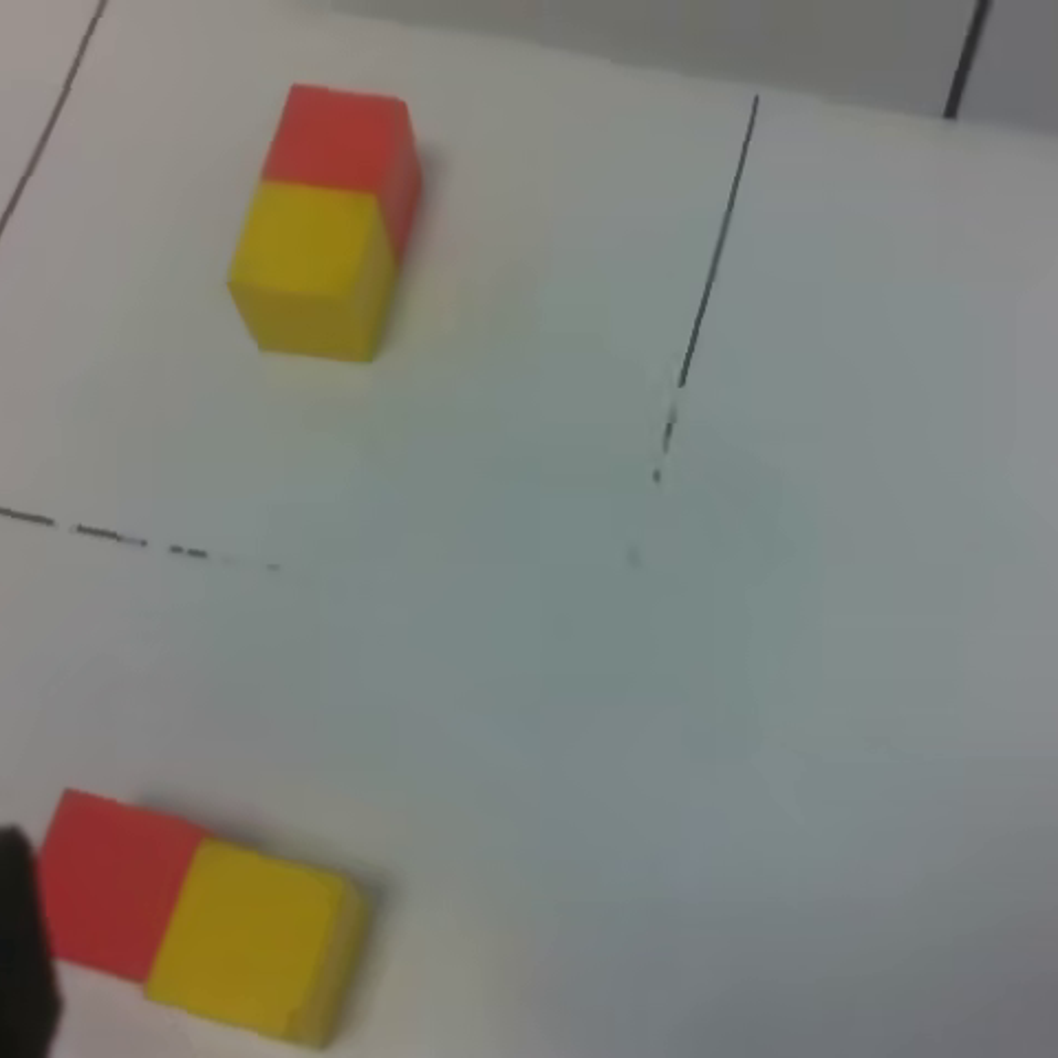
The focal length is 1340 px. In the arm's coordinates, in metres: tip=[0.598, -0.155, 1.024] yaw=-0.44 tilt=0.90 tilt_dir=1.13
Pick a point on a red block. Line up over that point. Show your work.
Red block: at (111, 865)
Going straight down, the gripper lands: below the picture
Offset right in the picture ≈ -0.109 m
Offset up in the picture ≈ 0.067 m
Picture right, in the arm's axes = (cos(yaw), sin(yaw)) = (cos(-0.44), sin(-0.44)) = (0.905, -0.426)
Picture up, in the arm's axes = (-sin(yaw), cos(yaw)) = (0.426, 0.905)
Move = offset right × picture right + offset up × picture up = -0.109 × (0.905, -0.426) + 0.067 × (0.426, 0.905) = (-0.070, 0.107) m
Goal = tip + move = (0.598, -0.155) + (-0.070, 0.107) = (0.528, -0.048) m
Length of the move = √((-0.070)² + 0.107²) = 0.128 m
Lined up already (within 0.02 m)? 0.128 ≥ 0.02, so no
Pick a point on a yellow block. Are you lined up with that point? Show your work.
Yellow block: at (263, 942)
Going straight down, the gripper lands: below the picture
Offset right in the picture ≈ -0.067 m
Offset up in the picture ≈ 0.047 m
Picture right, in the arm's axes = (cos(yaw), sin(yaw)) = (cos(-0.44), sin(-0.44)) = (0.905, -0.426)
Picture up, in the arm's axes = (-sin(yaw), cos(yaw)) = (0.426, 0.905)
Move = offset right × picture right + offset up × picture up = -0.067 × (0.905, -0.426) + 0.047 × (0.426, 0.905) = (-0.041, 0.071) m
Goal = tip + move = (0.598, -0.155) + (-0.041, 0.071) = (0.557, -0.084) m
Length of the move = √((-0.041)² + 0.071²) = 0.082 m
Lined up (within 0.02 m)? 0.082 ≥ 0.02, so no
